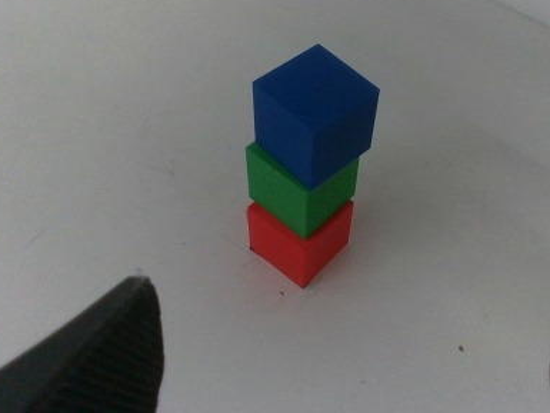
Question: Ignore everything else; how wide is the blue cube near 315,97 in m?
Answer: approx. 0.069 m

